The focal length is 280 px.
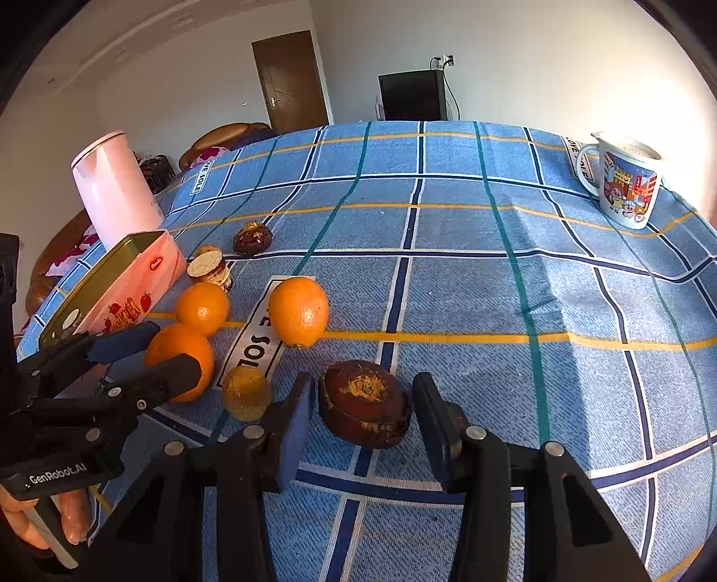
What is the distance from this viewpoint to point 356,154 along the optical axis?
1.082 feet

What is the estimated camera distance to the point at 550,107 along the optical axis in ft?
2.304

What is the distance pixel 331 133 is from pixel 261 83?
412.1 centimetres

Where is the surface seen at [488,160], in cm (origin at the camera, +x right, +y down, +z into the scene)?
(15.9, -18.7, 28.3)

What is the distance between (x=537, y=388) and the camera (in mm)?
108

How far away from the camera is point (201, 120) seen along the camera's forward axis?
276.7cm

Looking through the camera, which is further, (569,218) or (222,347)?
(569,218)

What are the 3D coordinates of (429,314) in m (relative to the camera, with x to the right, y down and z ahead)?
(0.038, 0.004, 0.154)

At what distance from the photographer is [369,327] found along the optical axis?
6.09 inches

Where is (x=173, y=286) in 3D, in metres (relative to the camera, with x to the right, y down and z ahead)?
(-0.186, -0.021, 0.226)

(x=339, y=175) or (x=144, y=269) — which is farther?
(x=339, y=175)

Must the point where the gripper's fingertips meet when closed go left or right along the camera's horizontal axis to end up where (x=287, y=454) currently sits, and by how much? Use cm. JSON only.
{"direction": "left", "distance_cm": 2.3}

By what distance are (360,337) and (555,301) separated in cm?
12.2

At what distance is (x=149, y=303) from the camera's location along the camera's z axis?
0.205 metres

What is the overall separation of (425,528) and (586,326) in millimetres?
139

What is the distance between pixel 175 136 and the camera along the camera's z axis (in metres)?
2.728

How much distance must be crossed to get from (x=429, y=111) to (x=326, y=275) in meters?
1.597

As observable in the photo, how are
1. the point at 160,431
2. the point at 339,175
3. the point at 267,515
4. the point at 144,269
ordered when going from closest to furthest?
the point at 267,515
the point at 160,431
the point at 144,269
the point at 339,175

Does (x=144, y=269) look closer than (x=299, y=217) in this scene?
Yes

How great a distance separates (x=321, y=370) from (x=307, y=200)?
0.226m

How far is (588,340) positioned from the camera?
11.6 centimetres

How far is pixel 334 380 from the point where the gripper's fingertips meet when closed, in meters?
0.026

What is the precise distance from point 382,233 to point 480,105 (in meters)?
1.445

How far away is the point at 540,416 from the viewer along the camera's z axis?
9.8cm

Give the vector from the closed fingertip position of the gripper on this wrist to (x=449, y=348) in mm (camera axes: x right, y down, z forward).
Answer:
(43, -16, 5)

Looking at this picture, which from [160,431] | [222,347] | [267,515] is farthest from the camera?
[222,347]

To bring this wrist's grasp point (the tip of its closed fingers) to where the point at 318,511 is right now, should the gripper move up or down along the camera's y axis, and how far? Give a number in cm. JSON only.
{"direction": "down", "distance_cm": 4.7}
